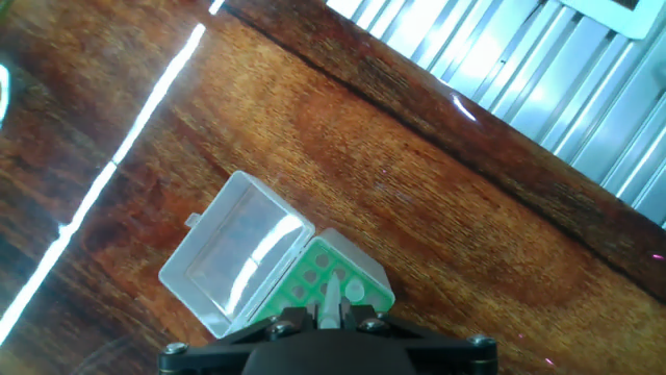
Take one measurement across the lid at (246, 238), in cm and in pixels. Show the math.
Actual size ≈ 14.6 cm
Edge pixels: (191, 310), (279, 196)
Size in pixels = sqrt((279 - 191)^2 + (310 - 196)^2) = 144 px
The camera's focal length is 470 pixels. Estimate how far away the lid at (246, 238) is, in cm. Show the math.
Distance = focal length * actual size / size in pixels = 470 * 14.6 / 144 = 47.7 cm
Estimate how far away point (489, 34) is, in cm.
51.3
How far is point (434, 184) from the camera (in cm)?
52.0
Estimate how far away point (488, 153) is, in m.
0.52
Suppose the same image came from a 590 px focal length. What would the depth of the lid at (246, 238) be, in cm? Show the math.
Distance = focal length * actual size / size in pixels = 590 * 14.6 / 144 = 59.8 cm
